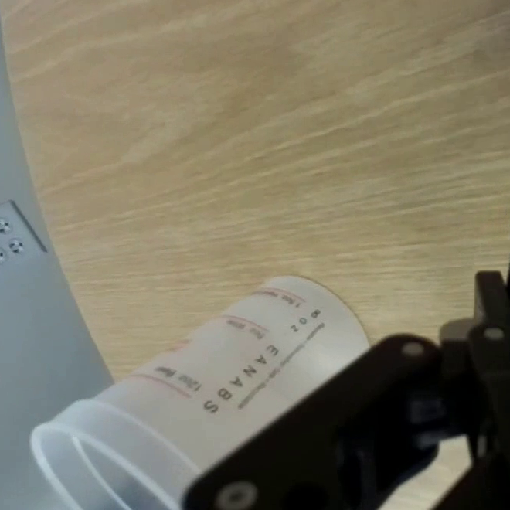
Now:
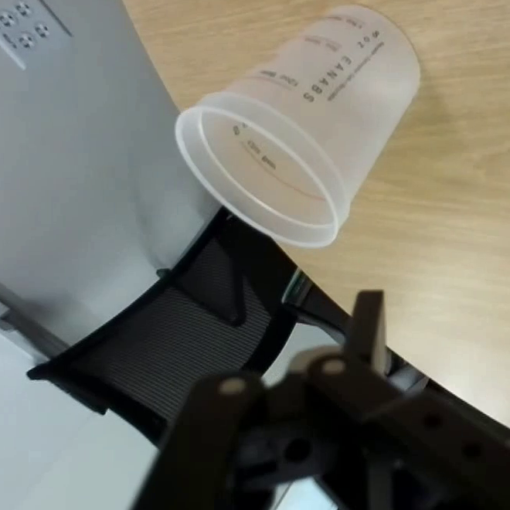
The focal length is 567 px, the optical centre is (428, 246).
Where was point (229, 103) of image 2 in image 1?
[95, 420]
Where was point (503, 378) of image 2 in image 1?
out of view
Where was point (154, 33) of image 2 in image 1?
[83, 283]
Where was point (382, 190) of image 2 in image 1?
hidden
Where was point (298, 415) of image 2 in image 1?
on the gripper
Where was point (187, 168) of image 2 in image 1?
hidden
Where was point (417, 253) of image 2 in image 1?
out of view
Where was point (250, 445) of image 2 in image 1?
on the gripper
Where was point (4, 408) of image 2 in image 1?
out of view
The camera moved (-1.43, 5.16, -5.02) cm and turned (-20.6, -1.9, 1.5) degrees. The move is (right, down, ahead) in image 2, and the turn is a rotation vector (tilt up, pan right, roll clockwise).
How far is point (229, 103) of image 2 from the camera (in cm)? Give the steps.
Same point in image 1: (95, 420)
Lens distortion: small
Without the rotation = (95, 420) rotated by (20.6, 1.9, -1.5) degrees = (136, 218)
Disparity in y = 218 - 103 = 115 px
Pixels from centre = 218 - 246 = -28 px
Depth = (focal length · move down - pixels from centre · move ahead) / disparity = (567 · 5.16 - (-28) · (-5.02)) / 115 = (2925.72 - 140.56) / 115 = 2785.16 / 115 = 24.2 cm
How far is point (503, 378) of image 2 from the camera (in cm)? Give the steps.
Same point in image 1: out of view, so can't triangulate
Depth by eye ≈ 60.5 cm
